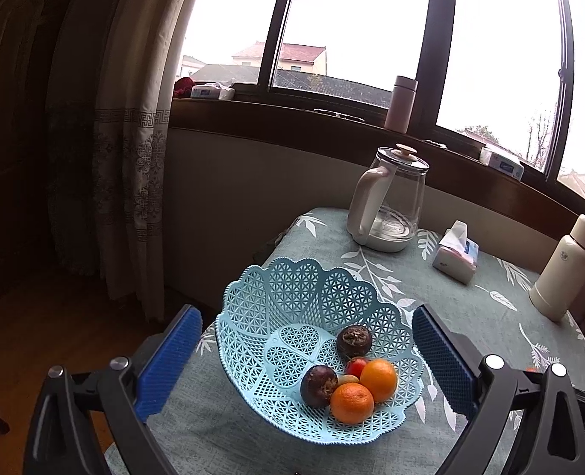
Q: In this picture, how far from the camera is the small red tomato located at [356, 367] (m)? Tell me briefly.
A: 0.243 m or so.
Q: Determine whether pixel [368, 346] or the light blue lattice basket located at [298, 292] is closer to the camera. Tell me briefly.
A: It looks like pixel [368, 346] is nearer.
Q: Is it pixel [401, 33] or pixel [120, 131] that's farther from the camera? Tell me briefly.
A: Farther: pixel [120, 131]
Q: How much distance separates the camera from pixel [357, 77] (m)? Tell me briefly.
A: Depth: 0.719 m.
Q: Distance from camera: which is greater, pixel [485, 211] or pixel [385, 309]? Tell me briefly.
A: I'd go with pixel [485, 211].
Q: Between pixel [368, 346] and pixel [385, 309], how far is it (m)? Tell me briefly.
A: My estimate is 0.053 m.
